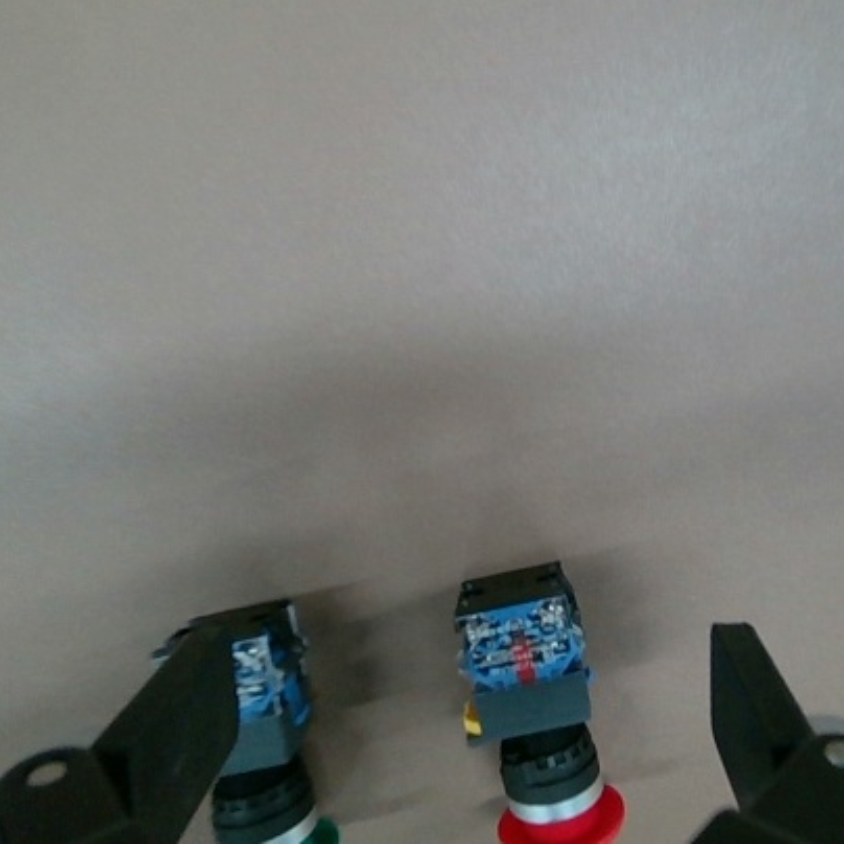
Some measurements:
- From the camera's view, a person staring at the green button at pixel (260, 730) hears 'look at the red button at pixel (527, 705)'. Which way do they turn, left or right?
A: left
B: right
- B: right
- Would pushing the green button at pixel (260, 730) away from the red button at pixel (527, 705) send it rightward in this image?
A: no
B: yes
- A: no
